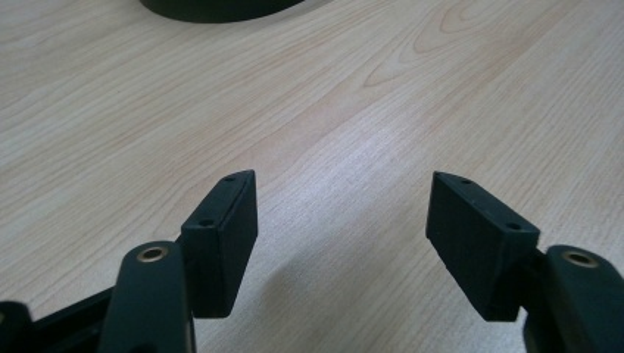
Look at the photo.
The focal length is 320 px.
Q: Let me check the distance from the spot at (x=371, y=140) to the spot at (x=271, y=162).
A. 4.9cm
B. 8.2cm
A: A.
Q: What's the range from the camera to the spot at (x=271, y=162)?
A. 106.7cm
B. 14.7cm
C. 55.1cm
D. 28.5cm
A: B.
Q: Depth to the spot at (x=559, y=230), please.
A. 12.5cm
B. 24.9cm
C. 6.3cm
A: A.
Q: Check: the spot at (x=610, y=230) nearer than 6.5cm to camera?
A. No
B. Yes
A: A.
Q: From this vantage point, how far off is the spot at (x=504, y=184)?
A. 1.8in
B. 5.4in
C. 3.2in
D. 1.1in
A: B.
